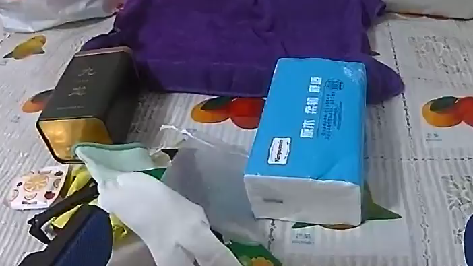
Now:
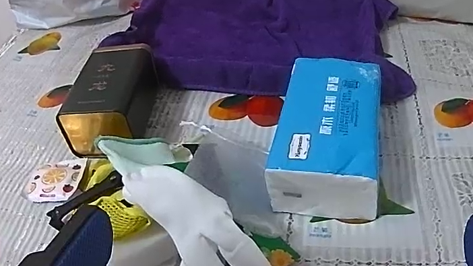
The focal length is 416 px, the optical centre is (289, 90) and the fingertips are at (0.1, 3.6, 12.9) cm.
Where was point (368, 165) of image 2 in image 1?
[353, 169]
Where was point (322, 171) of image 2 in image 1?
[303, 176]
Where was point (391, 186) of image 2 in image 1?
[377, 190]
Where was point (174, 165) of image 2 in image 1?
[151, 172]
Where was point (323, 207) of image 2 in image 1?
[306, 213]
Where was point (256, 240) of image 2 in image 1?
[234, 249]
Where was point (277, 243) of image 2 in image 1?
[258, 251]
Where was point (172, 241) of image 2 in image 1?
[149, 251]
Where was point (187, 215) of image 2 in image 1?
[163, 224]
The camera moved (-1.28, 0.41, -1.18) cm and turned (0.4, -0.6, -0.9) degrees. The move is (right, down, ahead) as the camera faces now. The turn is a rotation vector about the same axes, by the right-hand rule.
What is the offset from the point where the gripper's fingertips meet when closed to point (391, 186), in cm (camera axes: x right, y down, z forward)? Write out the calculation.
In image 1: (377, 190)
Lens distortion: too large to triangulate
Depth ≈ 36.1 cm
Right of the camera ≈ 9.2 cm
Down from the camera ≈ 8.7 cm
Offset = (right, down, depth) − fingertips = (9.2, 8.7, 36.1) − (0.1, 3.6, 12.9) = (9.1, 5.1, 23.2) cm
Between the fingers? no
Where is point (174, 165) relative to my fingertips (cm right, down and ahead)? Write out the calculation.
In image 1: (151, 172)
Lens distortion: too large to triangulate
Depth ≈ 33.5 cm
Right of the camera ≈ -9.7 cm
Down from the camera ≈ 6.3 cm
Offset = (right, down, depth) − fingertips = (-9.7, 6.3, 33.5) − (0.1, 3.6, 12.9) = (-9.8, 2.7, 20.6) cm
Between the fingers? no
